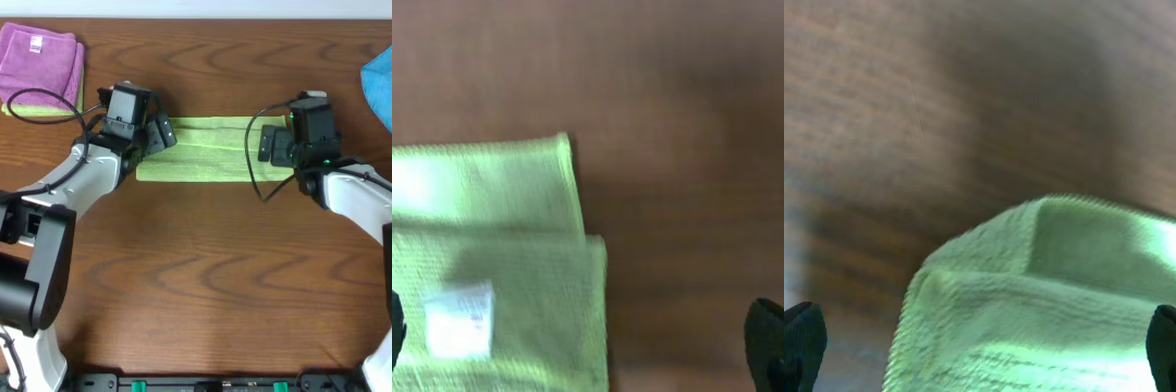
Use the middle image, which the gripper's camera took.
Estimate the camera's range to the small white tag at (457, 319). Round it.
approx. 5 in
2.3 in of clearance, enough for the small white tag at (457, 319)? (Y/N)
Y
